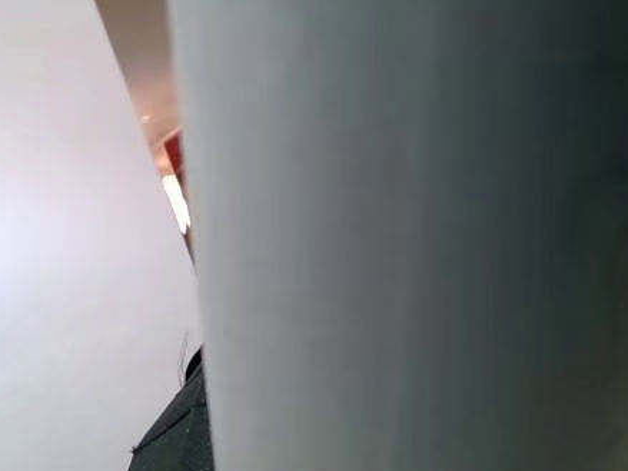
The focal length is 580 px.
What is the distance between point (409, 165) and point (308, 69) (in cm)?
1.1

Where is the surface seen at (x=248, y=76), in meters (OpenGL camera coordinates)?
(-0.005, 0.013, -0.048)

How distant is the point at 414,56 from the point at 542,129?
0.41 inches

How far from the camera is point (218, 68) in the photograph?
5.0 cm

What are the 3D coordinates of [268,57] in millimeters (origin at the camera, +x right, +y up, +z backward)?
(-4, 14, -47)

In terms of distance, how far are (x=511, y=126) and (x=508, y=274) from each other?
1.2 centimetres

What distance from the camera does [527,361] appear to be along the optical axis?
4.8cm

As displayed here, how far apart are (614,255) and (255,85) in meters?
0.032

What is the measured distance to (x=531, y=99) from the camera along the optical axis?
4.0 cm

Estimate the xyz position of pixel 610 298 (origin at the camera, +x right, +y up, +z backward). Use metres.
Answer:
(0.024, -0.005, -0.047)

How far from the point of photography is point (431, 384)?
0.163ft

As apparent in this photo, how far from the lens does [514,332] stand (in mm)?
47

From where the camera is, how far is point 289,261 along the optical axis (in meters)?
0.050

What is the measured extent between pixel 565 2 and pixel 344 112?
0.055ft

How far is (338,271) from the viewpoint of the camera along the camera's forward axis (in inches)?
1.91

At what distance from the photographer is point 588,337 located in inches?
1.90

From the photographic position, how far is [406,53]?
0.137 feet
